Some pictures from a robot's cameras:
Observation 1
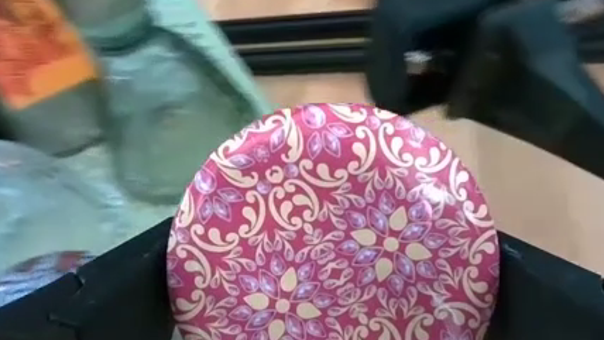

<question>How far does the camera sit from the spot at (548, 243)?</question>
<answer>about 284 mm</answer>
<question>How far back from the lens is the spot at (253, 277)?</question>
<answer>about 83 mm</answer>
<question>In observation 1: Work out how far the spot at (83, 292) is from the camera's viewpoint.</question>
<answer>about 66 mm</answer>
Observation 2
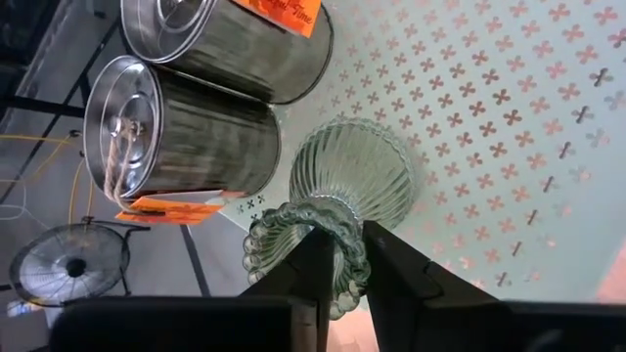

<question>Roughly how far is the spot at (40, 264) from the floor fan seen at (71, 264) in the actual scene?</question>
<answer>about 143 mm</answer>
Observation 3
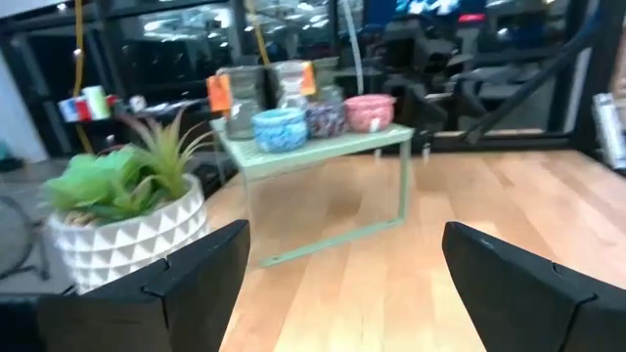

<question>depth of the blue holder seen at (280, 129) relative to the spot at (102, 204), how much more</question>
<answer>about 72 mm</answer>
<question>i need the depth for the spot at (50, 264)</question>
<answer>about 1995 mm</answer>
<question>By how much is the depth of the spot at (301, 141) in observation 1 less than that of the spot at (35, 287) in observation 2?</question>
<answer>1675 mm</answer>
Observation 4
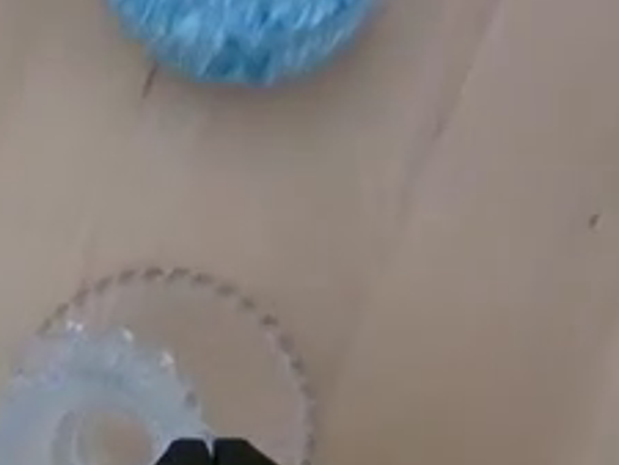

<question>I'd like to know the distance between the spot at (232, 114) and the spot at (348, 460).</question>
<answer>about 82 mm</answer>
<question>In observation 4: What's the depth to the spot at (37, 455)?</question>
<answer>about 195 mm</answer>
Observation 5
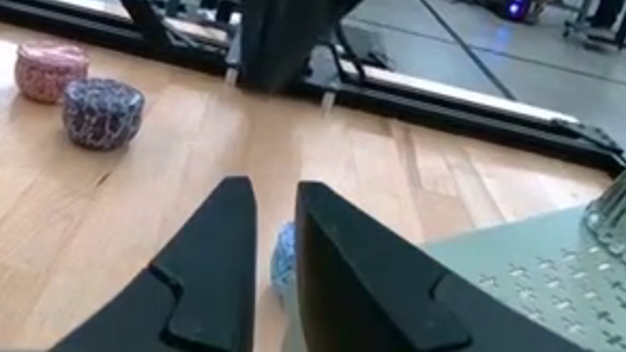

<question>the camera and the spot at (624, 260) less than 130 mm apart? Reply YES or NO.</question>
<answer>NO</answer>
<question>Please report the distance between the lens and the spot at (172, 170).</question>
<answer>about 522 mm</answer>
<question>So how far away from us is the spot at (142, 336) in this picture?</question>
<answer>about 62 mm</answer>
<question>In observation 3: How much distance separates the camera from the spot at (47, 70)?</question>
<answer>about 2929 mm</answer>
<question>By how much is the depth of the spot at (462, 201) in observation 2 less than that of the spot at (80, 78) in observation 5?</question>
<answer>407 mm</answer>
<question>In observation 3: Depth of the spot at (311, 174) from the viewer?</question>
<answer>about 669 mm</answer>
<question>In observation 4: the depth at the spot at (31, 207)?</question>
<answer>about 203 mm</answer>
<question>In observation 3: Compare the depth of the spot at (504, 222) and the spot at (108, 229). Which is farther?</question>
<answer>the spot at (504, 222)</answer>
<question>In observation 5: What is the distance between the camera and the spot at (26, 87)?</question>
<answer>about 559 mm</answer>
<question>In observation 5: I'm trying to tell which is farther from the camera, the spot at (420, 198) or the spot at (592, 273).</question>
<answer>the spot at (420, 198)</answer>
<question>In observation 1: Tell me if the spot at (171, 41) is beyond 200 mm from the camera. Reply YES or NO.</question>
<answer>NO</answer>
